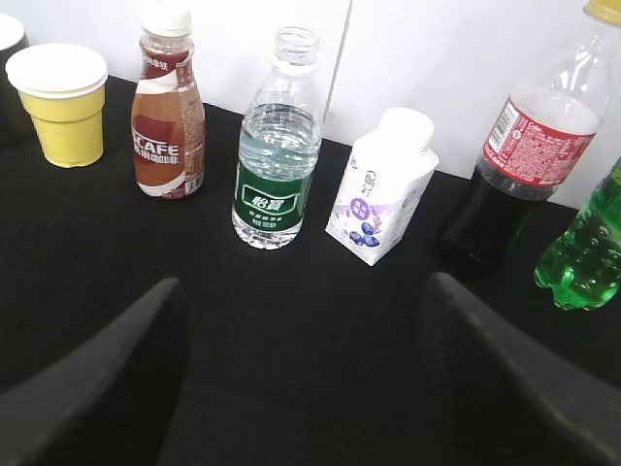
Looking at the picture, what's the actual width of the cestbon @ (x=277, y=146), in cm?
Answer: About 5.8 centimetres
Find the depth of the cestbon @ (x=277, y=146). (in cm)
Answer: About 32.5 centimetres
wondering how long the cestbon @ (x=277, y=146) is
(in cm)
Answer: About 16.6 centimetres
